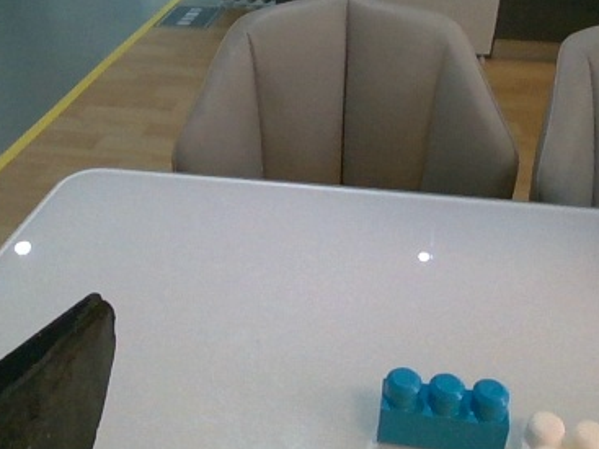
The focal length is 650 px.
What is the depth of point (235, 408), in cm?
53.7
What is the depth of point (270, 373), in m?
0.572
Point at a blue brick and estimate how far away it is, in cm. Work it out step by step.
Position in the image: (439, 413)
Edges: (380, 404), (508, 421)
Size in pixels = √((508 − 380)² + (421 − 404)²) = 129 px
Actual size ≈ 9.3 cm
Distance = focal length × actual size ÷ size in pixels = 650 × 9.3 ÷ 129 = 46.9 cm
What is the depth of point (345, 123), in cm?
94.9
